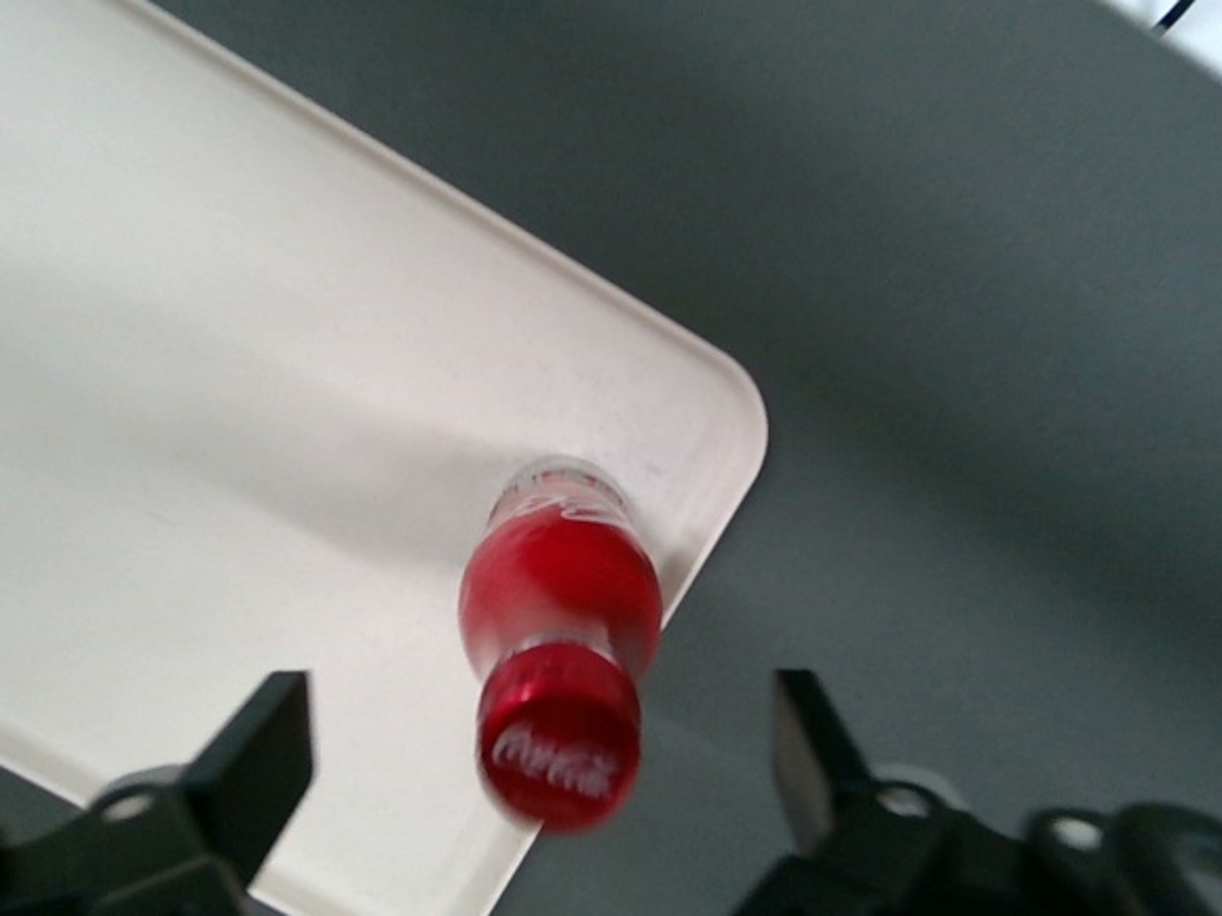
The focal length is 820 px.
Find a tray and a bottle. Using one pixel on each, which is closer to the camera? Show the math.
Tray: pixel (228, 368), depth ≈ 30.4 cm
Bottle: pixel (562, 604), depth ≈ 18.6 cm
Compare the depths: 18.6 < 30.4
Answer: bottle
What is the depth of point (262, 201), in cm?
30.2
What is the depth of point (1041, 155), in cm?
32.2
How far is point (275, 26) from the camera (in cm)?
30.0
